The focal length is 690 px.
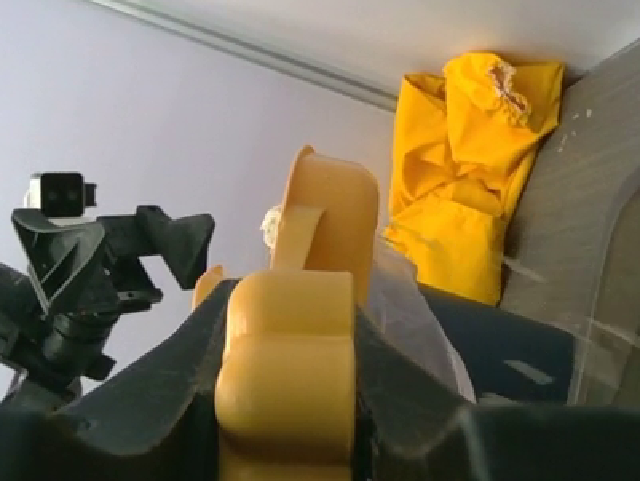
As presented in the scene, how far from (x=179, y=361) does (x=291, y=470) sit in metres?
0.025

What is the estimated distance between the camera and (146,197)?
1037mm

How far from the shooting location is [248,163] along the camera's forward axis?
3.477 feet

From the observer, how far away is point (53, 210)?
1.975 feet

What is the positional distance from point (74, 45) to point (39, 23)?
65mm

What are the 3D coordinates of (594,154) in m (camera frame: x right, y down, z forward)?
(0.270, -0.086, 0.687)

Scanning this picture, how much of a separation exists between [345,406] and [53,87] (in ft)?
3.493

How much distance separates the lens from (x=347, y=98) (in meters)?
1.084

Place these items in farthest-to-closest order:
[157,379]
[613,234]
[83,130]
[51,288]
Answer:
[83,130] → [51,288] → [613,234] → [157,379]

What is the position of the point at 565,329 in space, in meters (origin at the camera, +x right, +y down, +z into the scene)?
(0.217, 0.078, 0.622)

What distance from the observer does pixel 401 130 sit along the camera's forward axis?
38.44 inches

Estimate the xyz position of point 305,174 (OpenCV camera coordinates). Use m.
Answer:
(-0.005, -0.021, 0.216)

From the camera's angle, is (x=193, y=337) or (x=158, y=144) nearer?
(x=193, y=337)

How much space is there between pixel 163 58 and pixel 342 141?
307 mm

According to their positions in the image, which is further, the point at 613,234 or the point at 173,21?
the point at 173,21

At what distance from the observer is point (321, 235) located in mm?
204

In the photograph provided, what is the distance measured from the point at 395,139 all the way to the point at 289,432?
3.116 feet

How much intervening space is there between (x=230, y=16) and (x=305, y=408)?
38.55 inches

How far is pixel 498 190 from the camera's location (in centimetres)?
87.8

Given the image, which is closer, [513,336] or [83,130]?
[513,336]

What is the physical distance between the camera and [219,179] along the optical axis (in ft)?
3.453

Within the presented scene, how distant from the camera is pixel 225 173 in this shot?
3.460 feet

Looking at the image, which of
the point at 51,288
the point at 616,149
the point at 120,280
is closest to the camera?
the point at 51,288
